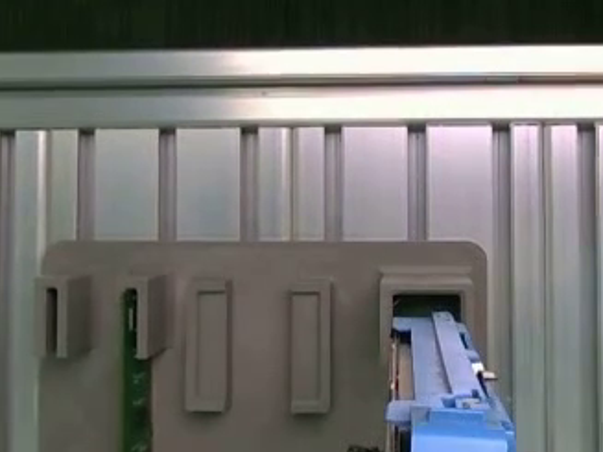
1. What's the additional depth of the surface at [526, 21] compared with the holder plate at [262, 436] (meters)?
0.763 m
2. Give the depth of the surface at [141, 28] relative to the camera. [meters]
1.202 m
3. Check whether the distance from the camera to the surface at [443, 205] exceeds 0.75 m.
No
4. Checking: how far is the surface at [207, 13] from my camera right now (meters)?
1.183 m
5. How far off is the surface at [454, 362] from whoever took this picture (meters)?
0.188 m
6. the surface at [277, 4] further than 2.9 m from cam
No
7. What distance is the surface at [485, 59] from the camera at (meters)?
0.330 m
